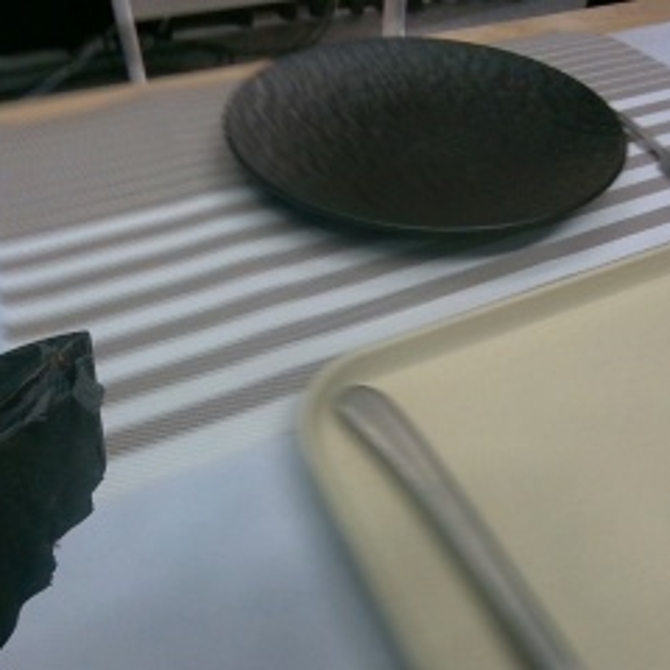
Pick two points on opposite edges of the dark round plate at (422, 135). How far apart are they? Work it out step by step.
Actual size ≈ 20.2 cm
Edges: (227, 135), (623, 135)
Apparent size = 623 − 227 = 396 px
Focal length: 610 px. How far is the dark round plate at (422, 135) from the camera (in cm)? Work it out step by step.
Distance = focal length × actual size ÷ apparent size = 610 × 20.2 ÷ 396 = 31.1 cm
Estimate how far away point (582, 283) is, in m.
0.244
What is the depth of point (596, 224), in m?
0.294
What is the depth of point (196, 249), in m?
0.275
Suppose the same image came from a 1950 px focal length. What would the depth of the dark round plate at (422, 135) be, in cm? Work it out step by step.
Distance = focal length × actual size ÷ apparent size = 1950 × 20.2 ÷ 396 = 99.5 cm
